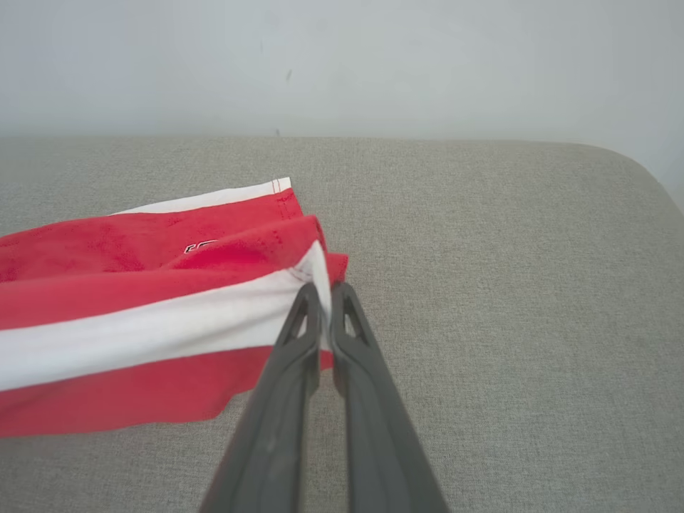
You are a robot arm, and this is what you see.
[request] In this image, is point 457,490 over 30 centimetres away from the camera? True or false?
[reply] False
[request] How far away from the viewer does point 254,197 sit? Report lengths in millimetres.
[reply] Roughly 302 millimetres
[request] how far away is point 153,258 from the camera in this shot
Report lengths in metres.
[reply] Roughly 0.257 metres
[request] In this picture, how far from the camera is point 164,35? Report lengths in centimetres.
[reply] Roughly 42.0 centimetres
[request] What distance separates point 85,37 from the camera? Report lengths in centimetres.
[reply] Roughly 42.0 centimetres
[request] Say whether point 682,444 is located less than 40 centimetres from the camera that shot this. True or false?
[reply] True
